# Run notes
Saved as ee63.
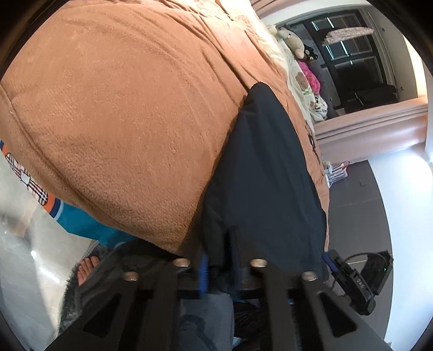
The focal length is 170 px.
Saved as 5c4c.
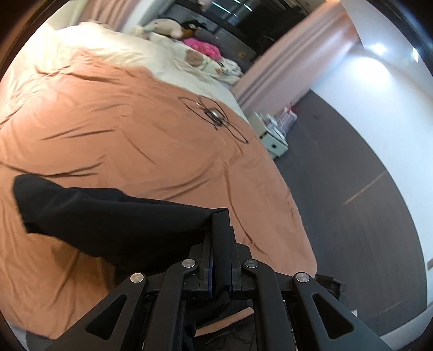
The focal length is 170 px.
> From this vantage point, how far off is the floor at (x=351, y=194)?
108.5 centimeters
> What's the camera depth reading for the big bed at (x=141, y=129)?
43.9 centimeters
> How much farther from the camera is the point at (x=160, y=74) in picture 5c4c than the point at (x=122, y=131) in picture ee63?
63.3 centimeters
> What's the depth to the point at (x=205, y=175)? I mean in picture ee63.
13.8 centimeters
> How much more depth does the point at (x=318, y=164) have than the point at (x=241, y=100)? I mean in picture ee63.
56.7 centimeters
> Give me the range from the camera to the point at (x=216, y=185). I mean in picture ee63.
13.2 centimeters
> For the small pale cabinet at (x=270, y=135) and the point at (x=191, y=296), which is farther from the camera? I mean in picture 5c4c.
the small pale cabinet at (x=270, y=135)
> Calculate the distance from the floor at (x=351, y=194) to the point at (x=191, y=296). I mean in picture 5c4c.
155.2 centimeters
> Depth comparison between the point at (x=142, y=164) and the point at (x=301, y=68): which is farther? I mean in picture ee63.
the point at (x=301, y=68)
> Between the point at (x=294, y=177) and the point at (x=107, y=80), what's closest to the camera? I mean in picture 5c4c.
the point at (x=107, y=80)
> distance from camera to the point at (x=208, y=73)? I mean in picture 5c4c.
127.0 centimeters
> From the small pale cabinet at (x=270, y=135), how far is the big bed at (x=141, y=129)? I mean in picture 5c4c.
136.6 centimeters
